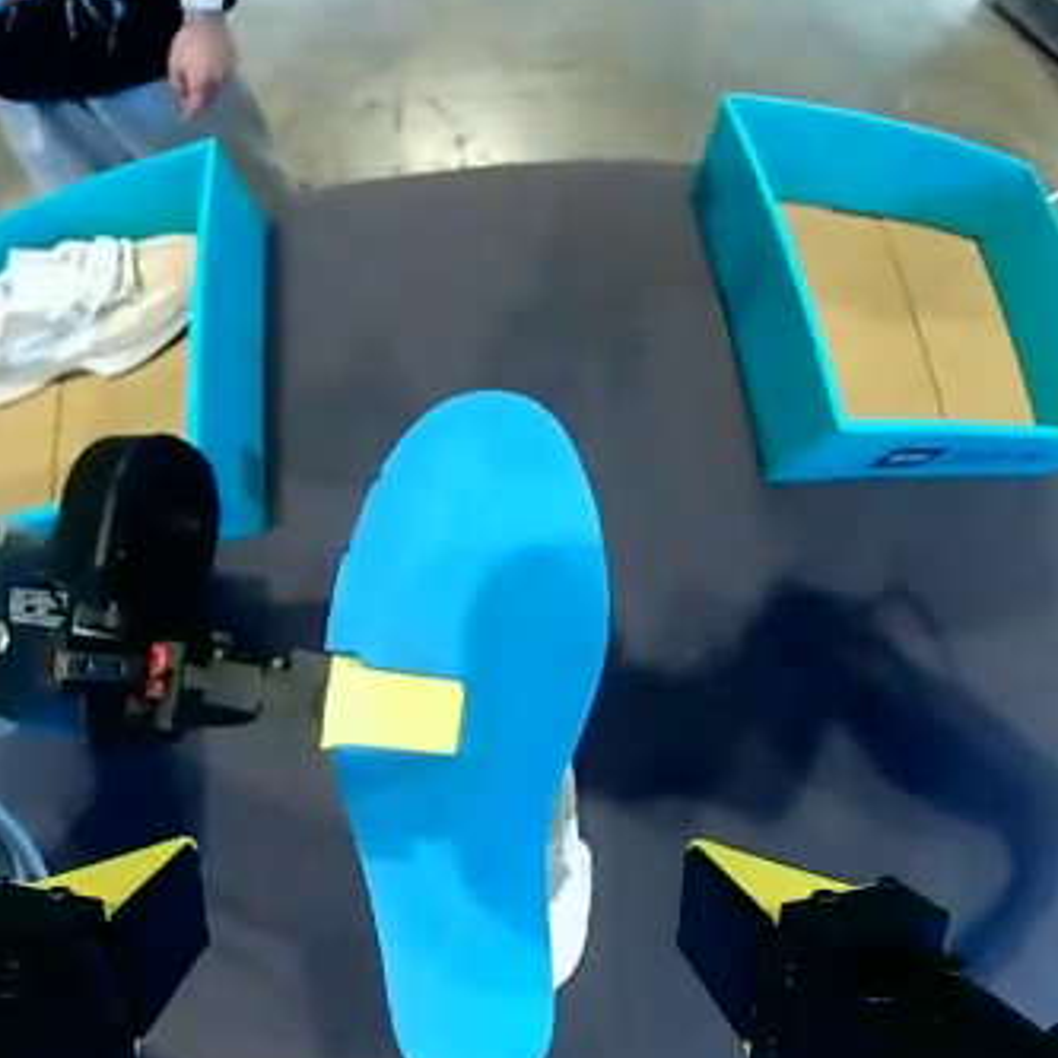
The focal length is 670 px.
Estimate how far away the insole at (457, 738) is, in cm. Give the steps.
True span: about 7.3 cm
Edge pixels: (326, 720), (572, 755)
Span in the image = sqrt((572 - 326)^2 + (755 - 720)^2) = 248 px
Depth = focal length * true span / span in the image = 670 * 7.3 / 248 = 19.7 cm
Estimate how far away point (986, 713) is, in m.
0.468
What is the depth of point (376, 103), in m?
1.400
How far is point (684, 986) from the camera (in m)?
0.477
